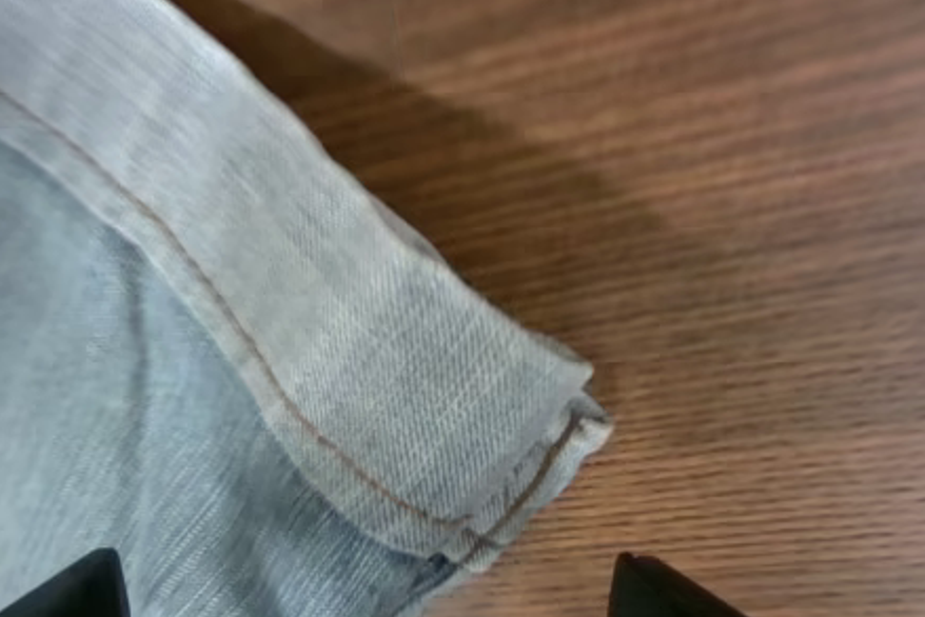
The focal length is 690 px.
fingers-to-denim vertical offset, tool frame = Up: 1.1 cm.
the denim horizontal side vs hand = Left.
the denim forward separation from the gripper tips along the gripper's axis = 5.9 cm.
